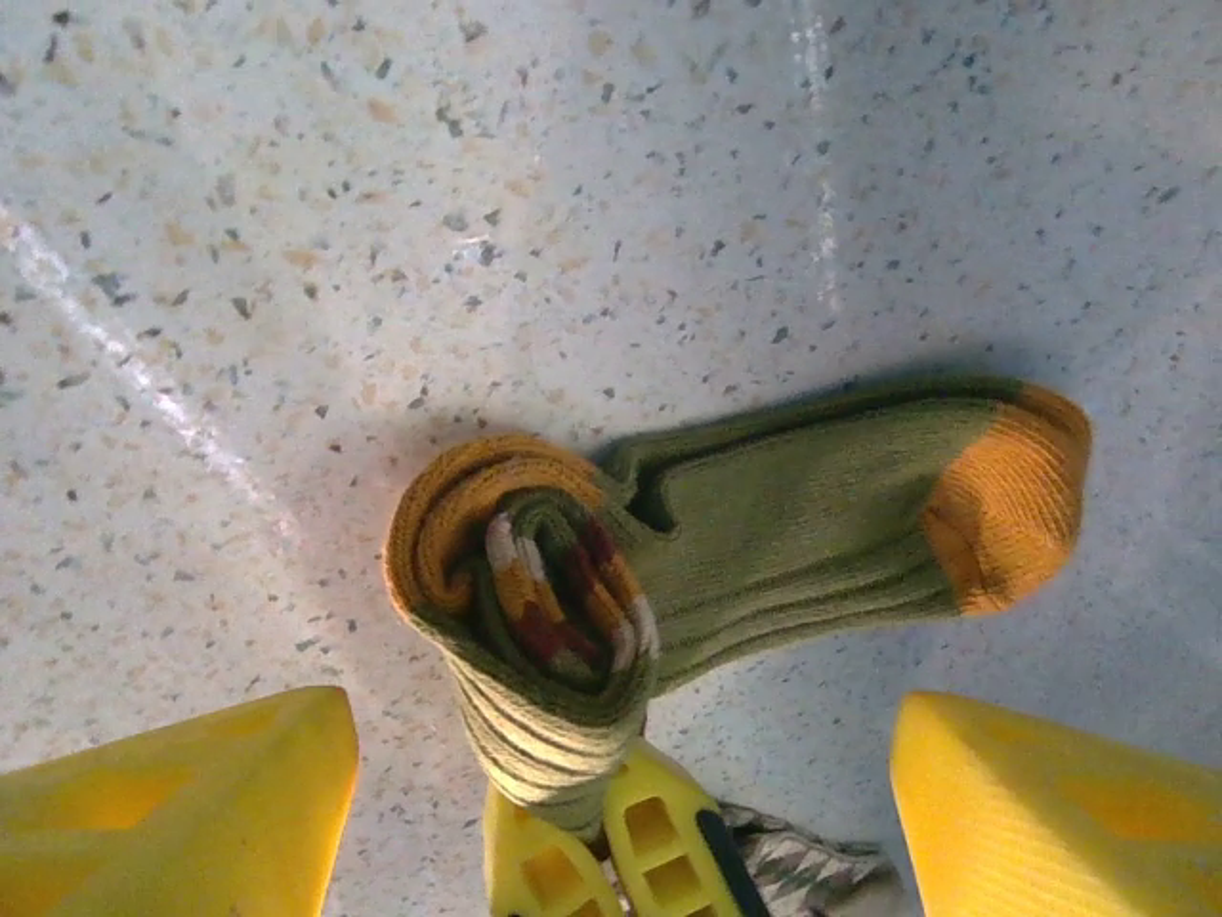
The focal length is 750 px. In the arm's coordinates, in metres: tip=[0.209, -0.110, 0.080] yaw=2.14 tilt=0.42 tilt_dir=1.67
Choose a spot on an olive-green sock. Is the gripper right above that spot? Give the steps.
Olive-green sock: at (802, 526)
Going straight down, the gripper lands at: (498, 448)
Error right in the picture: about 0.074 m
Error up in the picture: about -0.045 m
Picture right, in the arm's axes = (cos(yaw), sin(yaw)) = (cos(2.14), sin(2.14)) = (-0.539, 0.842)
Picture up, in the arm's axes = (-sin(yaw), cos(yaw)) = (-0.842, -0.539)
Move = error right * picture right + error up * picture up = 0.074 * (-0.539, 0.842) + (-0.045) * (-0.842, -0.539) = (-0.002, 0.087) m
Goal = tip + move = (0.209, -0.110) + (-0.002, 0.087) = (0.207, -0.023) m
Length of the move = sqrt((-0.002)^2 + 0.087^2) = 0.087 m
Lined up (within 0.02 m)? 0.087 >= 0.02, so no
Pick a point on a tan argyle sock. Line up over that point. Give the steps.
Tan argyle sock: at (812, 870)
Going straight down, the gripper lands at: (498, 448)
Error right in the picture: about 0.117 m
Error up in the picture: about -0.271 m
Picture right, in the arm's axes = (cos(yaw), sin(yaw)) = (cos(2.14), sin(2.14)) = (-0.539, 0.842)
Picture up, in the arm's axes = (-sin(yaw), cos(yaw)) = (-0.842, -0.539)
Move = error right * picture right + error up * picture up = 0.117 * (-0.539, 0.842) + (-0.271) * (-0.842, -0.539) = (0.165, 0.245) m
Goal = tip + move = (0.209, -0.110) + (0.165, 0.245) = (0.374, 0.135) m
Length of the move = sqrt(0.165^2 + 0.245^2) = 0.295 m
Lined up before moving (within 0.02 m)? 0.295 >= 0.02, so no
